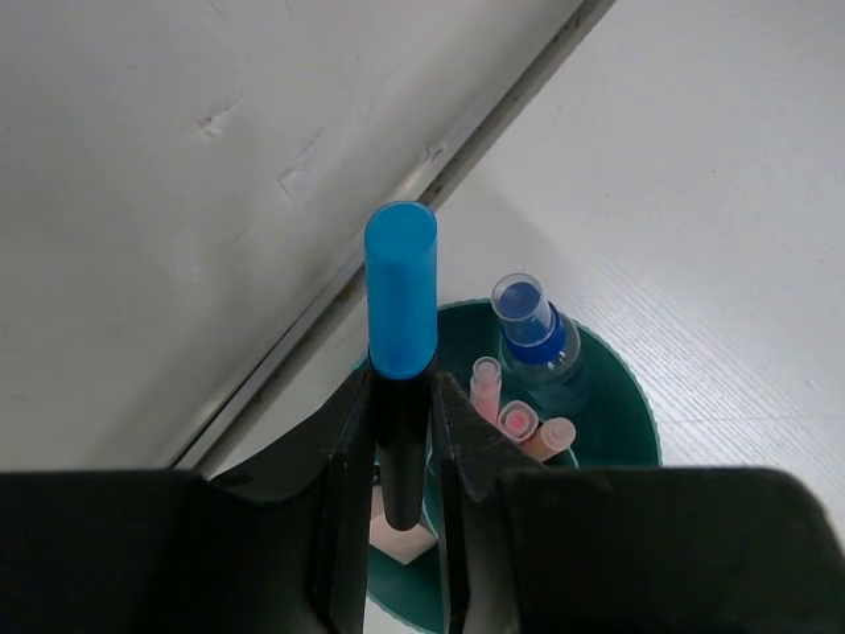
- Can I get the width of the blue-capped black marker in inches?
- 0.6 inches
